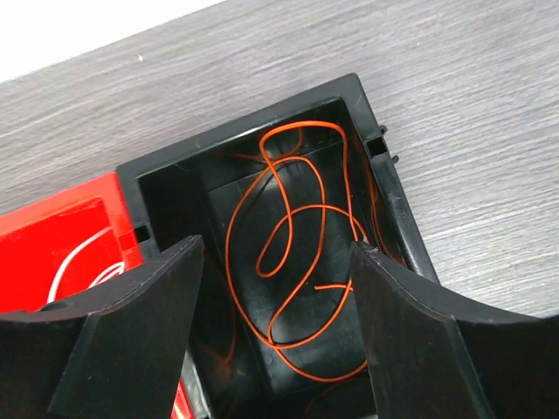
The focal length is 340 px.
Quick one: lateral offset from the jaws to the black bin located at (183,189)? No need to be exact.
Left 5 cm.
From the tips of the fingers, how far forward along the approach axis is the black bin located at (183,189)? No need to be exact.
5 cm.
